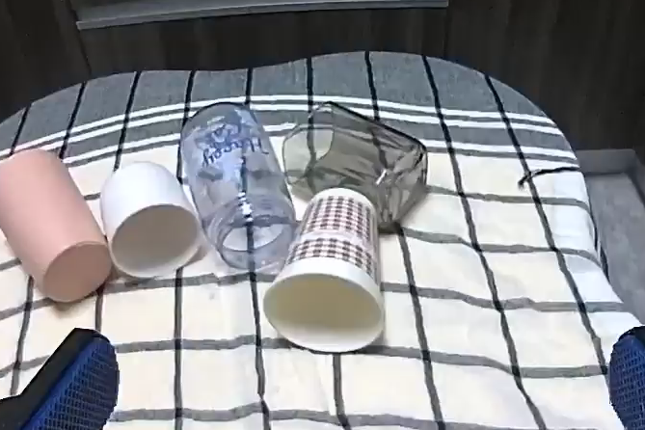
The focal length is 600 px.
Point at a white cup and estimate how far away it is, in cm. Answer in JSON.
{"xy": [147, 216], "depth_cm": 37.7}
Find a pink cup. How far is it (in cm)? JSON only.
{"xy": [45, 221], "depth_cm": 36.8}
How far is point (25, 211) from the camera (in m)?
0.37
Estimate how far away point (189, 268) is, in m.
0.41
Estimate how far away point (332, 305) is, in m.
0.34
